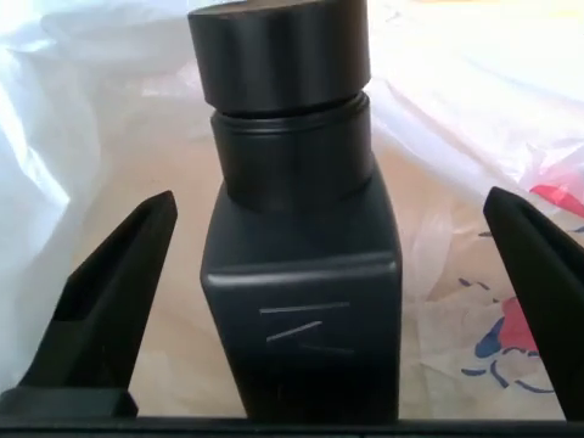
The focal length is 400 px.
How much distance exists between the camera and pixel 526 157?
156 mm

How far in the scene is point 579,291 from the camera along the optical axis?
0.262 ft

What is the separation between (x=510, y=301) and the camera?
17.6 centimetres

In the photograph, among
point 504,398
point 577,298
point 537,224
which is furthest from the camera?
point 504,398

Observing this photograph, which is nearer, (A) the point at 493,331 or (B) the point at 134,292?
(B) the point at 134,292

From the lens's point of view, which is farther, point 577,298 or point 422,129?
point 422,129

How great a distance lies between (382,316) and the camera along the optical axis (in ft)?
0.232

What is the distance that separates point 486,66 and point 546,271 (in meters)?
0.098

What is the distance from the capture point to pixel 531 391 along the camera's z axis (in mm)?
147

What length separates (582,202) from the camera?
14.9cm

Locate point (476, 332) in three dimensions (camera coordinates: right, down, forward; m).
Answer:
(0.079, 0.049, 0.169)

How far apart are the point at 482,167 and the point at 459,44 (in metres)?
0.050

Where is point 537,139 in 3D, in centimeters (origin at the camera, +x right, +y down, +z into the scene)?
(9.7, -3.1, 15.4)

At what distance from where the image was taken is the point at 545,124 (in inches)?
5.98

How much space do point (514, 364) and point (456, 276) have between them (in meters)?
0.046

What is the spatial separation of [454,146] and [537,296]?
84mm

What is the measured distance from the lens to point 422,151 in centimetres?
16.1
